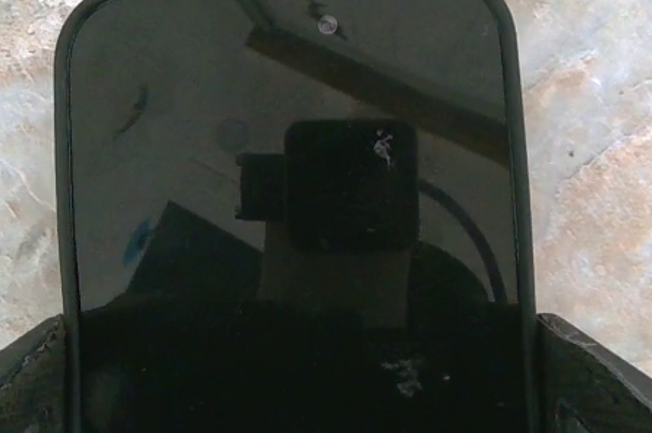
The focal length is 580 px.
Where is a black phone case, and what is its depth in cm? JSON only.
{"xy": [65, 180], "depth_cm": 8.9}
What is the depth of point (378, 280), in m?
0.09
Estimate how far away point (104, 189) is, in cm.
8.9
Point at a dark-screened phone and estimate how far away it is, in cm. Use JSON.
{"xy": [290, 163], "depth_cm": 8.9}
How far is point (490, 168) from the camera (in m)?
0.09
